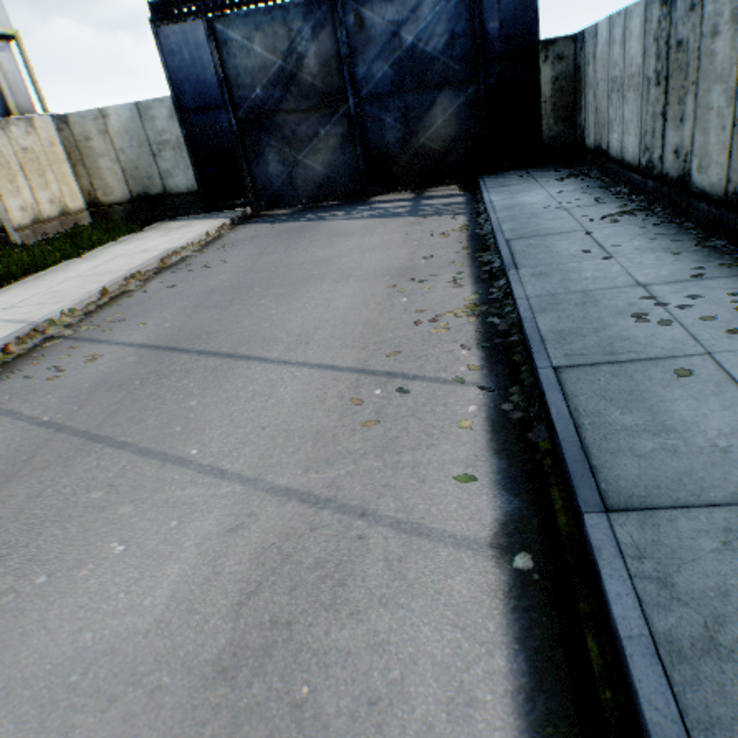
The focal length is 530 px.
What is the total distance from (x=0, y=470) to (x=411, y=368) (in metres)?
4.05

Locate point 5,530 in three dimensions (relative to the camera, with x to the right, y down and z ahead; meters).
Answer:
(-2.83, 1.26, 4.42)

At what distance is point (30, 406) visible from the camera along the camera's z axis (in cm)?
654

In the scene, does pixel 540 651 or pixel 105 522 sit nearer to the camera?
pixel 540 651

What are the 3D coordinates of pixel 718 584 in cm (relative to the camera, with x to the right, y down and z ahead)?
(174, 107, 254)

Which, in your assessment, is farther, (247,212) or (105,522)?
(247,212)

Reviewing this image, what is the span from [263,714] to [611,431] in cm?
280

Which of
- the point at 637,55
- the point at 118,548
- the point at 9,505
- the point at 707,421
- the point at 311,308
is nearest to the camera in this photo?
the point at 707,421

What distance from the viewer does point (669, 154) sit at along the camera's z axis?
8511 millimetres

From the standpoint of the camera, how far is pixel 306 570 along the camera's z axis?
344 cm

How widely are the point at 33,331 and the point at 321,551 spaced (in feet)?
24.9

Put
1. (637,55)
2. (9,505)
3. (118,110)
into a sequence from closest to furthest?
(9,505), (637,55), (118,110)

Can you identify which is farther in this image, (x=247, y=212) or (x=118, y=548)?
(x=247, y=212)

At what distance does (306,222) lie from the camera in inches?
577

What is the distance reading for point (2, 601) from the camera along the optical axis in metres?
3.72

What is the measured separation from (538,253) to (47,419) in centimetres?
679

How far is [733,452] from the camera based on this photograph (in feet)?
10.9

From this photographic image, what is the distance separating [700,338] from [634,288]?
4.86ft

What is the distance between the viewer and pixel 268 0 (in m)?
14.9

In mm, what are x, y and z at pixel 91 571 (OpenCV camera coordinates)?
(-1870, 1373, 3809)

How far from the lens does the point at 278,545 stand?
12.1 ft

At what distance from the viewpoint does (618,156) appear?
11341 mm

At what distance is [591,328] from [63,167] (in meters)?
18.5
